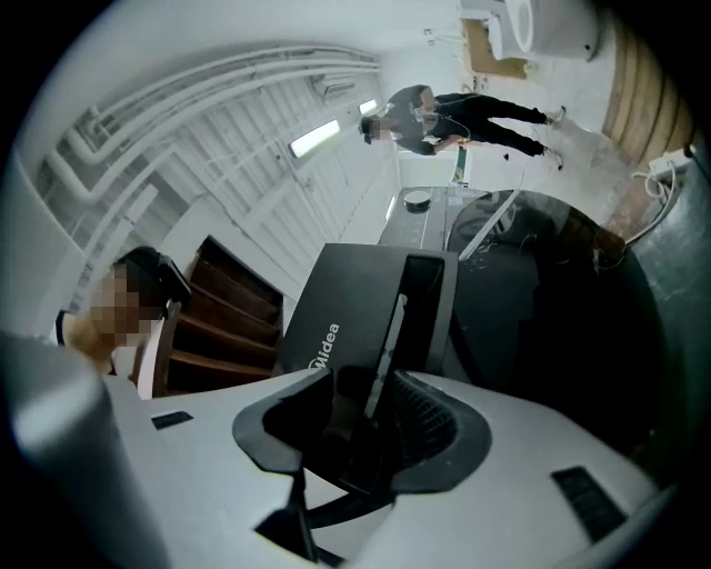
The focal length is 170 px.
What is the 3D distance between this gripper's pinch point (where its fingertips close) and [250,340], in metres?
1.894

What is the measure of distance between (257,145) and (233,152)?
343mm

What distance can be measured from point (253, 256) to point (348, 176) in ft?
9.130

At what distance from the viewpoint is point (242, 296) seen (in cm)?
158.6

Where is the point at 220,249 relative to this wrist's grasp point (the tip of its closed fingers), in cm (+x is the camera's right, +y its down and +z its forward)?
(-135.0, -40.1, 124.9)

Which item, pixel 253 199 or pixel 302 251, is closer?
pixel 253 199

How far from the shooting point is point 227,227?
4.210 ft

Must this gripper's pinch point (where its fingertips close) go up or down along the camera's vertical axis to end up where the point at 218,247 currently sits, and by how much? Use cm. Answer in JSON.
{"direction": "up", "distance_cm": 41.7}

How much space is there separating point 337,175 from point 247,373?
11.330 ft

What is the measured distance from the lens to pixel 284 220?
216.6cm

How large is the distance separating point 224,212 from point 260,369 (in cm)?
158.7

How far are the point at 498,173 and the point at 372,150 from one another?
10.985 feet

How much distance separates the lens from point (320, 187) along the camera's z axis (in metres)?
2.641

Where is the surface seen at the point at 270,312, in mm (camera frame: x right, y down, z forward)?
(-1126, 355, 1980)

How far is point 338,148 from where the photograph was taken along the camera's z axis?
8.938 feet

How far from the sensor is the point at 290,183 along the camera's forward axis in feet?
6.195

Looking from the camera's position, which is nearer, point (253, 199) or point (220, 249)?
point (220, 249)

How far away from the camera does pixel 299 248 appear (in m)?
2.523

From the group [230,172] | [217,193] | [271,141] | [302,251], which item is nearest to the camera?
[217,193]

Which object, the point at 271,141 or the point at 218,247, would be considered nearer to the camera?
the point at 218,247

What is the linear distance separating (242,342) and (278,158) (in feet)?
7.393

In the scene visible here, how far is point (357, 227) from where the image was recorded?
4.059 m

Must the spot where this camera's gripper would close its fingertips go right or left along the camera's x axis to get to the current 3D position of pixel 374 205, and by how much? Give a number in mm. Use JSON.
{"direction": "right", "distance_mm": 481}

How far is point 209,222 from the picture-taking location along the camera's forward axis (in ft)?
3.681

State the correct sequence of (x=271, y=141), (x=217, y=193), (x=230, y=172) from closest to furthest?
1. (x=217, y=193)
2. (x=230, y=172)
3. (x=271, y=141)

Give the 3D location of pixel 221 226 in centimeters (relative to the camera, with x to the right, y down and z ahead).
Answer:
(-124.8, -53.4, 123.1)

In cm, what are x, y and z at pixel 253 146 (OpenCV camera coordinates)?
(-122.7, -162.0, 143.5)
